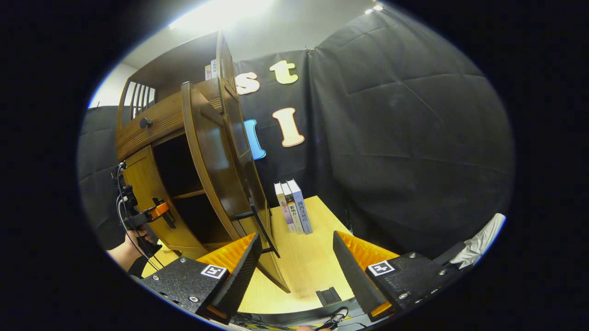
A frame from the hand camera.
measured depth of the spot at x=289, y=162:
61.2 cm.
lens-to-spot at x=316, y=235 distance:
30.0 cm.
the spot at x=303, y=180 compared to the spot at x=292, y=217, nearer:
The spot at x=292, y=217.
the spot at x=316, y=235 to the spot at x=275, y=221 dist:
14.2 cm.
